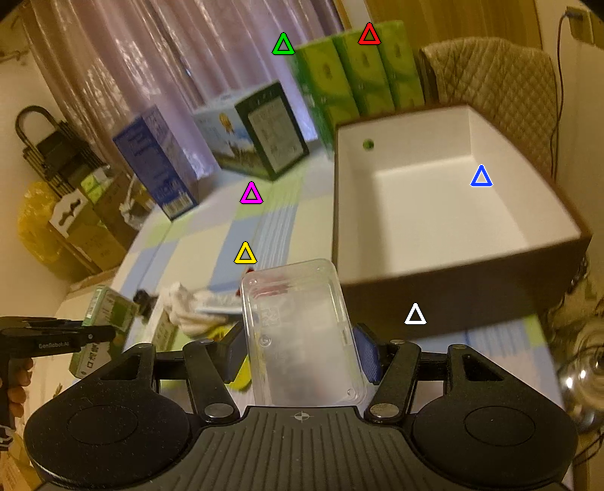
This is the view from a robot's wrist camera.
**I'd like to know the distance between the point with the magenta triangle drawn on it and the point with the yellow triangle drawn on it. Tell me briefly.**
My estimate is 8.0 inches.

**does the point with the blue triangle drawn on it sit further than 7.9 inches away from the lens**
Yes.

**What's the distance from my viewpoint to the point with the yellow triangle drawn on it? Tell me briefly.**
The depth is 19.4 inches.

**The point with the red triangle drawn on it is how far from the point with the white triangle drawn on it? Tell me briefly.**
Close to 20.0 inches.

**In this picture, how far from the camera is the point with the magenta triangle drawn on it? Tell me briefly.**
25.0 inches from the camera.

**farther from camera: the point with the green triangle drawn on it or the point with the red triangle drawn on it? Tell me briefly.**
The point with the green triangle drawn on it is farther.

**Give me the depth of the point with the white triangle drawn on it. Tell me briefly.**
9.5 inches, roughly.

